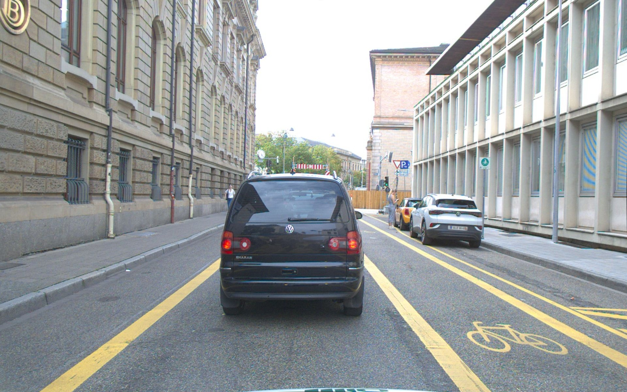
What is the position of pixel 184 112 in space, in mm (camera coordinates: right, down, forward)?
(-6319, -3603, 24731)

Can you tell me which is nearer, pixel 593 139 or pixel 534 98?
pixel 593 139

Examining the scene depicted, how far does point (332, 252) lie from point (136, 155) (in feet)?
43.4

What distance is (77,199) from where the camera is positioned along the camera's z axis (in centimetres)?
1312

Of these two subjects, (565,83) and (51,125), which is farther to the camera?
(565,83)

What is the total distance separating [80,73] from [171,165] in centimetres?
931

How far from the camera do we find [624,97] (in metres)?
14.5

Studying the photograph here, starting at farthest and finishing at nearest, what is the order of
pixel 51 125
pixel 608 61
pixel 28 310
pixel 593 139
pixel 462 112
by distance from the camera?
pixel 462 112 → pixel 593 139 → pixel 608 61 → pixel 51 125 → pixel 28 310

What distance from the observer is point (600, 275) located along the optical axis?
1063 centimetres

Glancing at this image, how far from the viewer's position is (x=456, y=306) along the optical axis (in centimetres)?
746

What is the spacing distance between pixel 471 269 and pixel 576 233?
7.49 meters

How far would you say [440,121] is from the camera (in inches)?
1458

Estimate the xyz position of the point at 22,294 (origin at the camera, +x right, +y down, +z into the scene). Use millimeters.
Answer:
(-4087, 1338, 7281)

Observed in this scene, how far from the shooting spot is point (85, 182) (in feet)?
45.1

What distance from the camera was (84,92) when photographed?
13654 millimetres

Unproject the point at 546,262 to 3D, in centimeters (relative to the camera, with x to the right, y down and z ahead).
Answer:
(562, 163, 1302)

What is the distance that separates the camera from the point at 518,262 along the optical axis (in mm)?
13143

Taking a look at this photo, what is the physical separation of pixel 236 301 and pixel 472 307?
11.2 ft

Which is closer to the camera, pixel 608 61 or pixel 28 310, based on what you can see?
pixel 28 310

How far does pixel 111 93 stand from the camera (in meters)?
15.2

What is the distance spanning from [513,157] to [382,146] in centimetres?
4134

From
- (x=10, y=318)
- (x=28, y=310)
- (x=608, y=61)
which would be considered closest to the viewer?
(x=10, y=318)

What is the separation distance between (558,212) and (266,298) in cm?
1482
